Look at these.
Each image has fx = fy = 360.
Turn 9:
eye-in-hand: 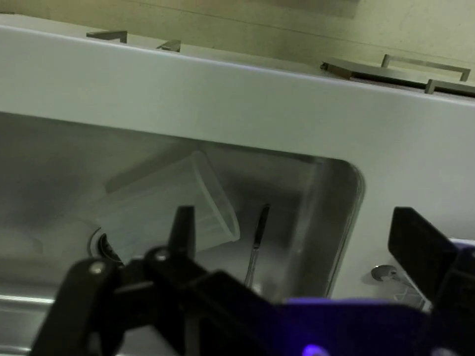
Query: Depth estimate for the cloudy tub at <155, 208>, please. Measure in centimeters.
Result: 59.2 cm.
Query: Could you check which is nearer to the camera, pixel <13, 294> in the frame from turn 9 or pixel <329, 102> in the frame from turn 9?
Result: Pixel <329, 102> in the frame from turn 9.
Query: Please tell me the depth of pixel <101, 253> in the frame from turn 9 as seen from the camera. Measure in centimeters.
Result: 71.5 cm.
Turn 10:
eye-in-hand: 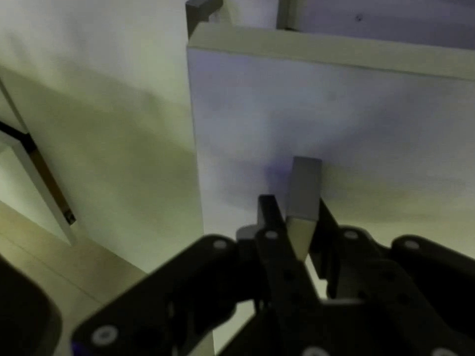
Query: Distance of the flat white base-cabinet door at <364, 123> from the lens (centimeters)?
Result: 14.5 cm.
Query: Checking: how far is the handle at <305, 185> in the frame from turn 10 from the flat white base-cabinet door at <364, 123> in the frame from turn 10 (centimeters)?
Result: 3.3 cm.
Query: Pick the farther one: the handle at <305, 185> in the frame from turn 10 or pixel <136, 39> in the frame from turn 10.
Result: Pixel <136, 39> in the frame from turn 10.
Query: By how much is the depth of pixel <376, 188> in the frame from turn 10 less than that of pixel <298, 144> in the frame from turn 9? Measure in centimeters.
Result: 33.4 cm.
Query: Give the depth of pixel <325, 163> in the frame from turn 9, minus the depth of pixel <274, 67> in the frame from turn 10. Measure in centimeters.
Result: 49.2 cm.
